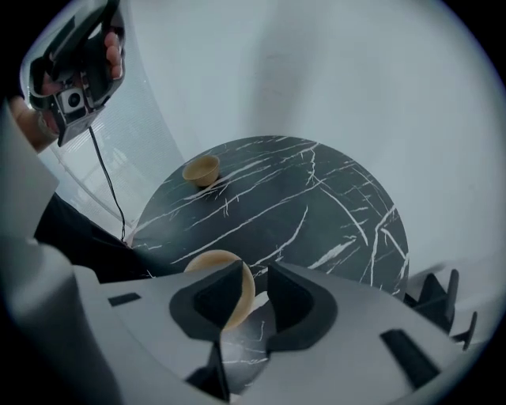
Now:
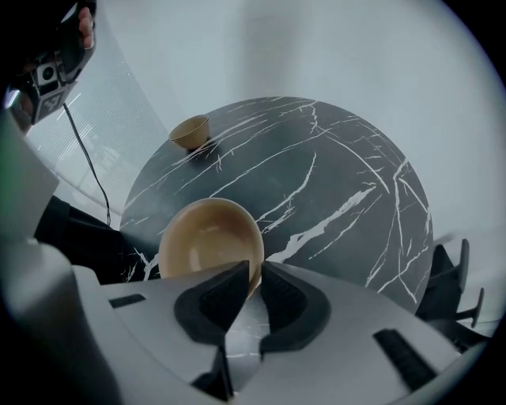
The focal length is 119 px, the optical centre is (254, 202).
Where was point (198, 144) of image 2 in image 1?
[208, 183]
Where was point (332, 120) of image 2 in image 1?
[329, 168]
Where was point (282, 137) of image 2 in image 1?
[281, 187]
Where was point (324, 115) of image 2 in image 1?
[322, 161]
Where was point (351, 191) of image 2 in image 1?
[332, 245]
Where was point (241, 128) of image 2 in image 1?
[247, 172]
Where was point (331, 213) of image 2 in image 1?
[311, 264]
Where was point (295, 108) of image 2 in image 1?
[296, 153]
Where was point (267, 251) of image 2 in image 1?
[258, 289]
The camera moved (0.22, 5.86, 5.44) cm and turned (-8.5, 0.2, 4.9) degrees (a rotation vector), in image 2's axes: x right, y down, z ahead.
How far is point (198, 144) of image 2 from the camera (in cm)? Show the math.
Match in image 1: (208, 183)
Lens distortion: too large to triangulate
Estimated depth ~ 28.1 cm
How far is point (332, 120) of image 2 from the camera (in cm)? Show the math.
Match in image 1: (329, 168)
Lens distortion: too large to triangulate
Estimated depth ~ 27.4 cm
